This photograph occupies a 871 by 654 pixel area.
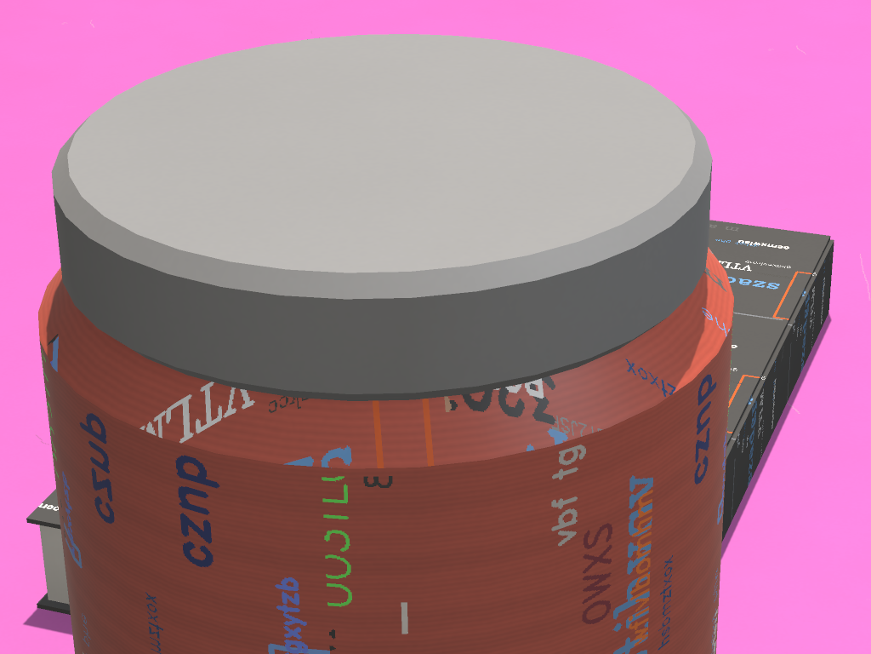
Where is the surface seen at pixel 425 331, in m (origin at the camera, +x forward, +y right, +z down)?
(0.222, -0.001, 0.000)

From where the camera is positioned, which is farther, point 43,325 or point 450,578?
point 43,325

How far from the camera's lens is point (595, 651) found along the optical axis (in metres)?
0.24

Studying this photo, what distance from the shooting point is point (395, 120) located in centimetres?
25.8

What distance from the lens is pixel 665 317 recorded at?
0.24m

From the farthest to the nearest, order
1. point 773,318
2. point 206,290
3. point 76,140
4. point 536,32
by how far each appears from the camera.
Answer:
point 536,32
point 773,318
point 76,140
point 206,290

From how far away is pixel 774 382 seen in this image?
485 mm

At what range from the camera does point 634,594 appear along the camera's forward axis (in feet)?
0.80

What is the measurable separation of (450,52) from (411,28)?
47.1cm

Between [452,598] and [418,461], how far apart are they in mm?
17

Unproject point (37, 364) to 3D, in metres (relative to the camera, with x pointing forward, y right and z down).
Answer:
(0.529, -0.097, 0.009)

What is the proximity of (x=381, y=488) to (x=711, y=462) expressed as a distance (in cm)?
4.6

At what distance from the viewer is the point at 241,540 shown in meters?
0.23

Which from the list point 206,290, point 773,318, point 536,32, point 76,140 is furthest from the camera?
point 536,32

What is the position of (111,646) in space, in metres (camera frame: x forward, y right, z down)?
(0.254, -0.038, 0.038)

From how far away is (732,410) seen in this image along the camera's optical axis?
46.0 centimetres

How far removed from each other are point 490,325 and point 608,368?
1.8 centimetres

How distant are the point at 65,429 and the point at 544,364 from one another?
0.190ft

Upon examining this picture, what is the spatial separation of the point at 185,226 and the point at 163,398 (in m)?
0.02

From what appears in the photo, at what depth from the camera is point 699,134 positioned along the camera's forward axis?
0.26 m

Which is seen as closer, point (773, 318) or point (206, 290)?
point (206, 290)

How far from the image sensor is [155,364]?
0.772ft
